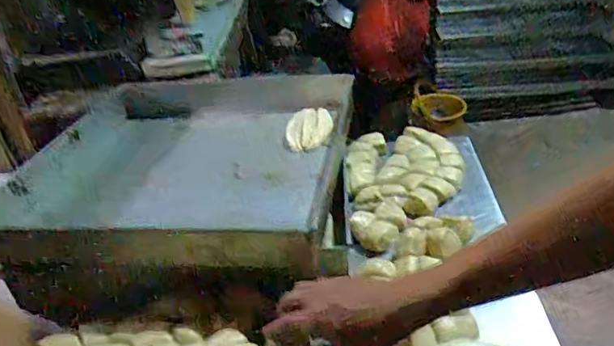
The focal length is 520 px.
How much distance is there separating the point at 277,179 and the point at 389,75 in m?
0.273

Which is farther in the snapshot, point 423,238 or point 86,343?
point 423,238

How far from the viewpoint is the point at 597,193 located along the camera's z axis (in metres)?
0.414

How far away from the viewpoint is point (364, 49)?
786 mm

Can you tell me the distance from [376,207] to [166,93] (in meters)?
0.408

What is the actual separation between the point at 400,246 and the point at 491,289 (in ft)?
0.775

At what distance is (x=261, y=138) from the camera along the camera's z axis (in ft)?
3.054

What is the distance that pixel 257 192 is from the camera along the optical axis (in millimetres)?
781

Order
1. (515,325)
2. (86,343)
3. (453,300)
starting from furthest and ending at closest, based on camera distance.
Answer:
(86,343), (515,325), (453,300)

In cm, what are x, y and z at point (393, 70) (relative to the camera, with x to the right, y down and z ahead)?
(14.4, -17.1, 86.2)

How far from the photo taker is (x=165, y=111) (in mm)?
929

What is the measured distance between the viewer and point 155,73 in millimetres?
830

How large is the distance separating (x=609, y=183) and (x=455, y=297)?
0.528 feet

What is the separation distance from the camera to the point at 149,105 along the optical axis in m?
0.913

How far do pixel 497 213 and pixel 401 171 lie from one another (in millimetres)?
160

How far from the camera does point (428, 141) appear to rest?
89.1 centimetres

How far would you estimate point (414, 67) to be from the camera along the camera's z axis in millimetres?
859

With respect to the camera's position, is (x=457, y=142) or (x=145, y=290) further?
(x=457, y=142)

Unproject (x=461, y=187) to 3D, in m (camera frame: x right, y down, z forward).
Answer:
(0.237, 0.023, 0.777)

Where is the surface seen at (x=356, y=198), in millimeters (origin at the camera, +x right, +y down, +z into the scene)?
(75, 38, 770)

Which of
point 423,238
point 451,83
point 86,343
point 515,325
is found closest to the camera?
point 515,325

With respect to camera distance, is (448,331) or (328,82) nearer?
(448,331)

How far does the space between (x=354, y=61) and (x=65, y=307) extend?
0.529m
